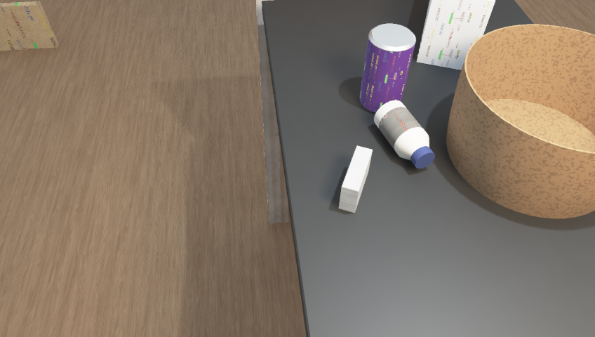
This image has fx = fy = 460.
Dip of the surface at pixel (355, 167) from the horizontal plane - 0°
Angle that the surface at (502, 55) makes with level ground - 87°
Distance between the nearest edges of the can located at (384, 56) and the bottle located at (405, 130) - 1.9 cm
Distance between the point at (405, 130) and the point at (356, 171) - 10.5 cm
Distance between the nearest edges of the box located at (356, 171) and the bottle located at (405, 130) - 4.4 cm
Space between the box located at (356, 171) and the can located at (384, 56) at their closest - 11.8 cm
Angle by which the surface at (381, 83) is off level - 90°
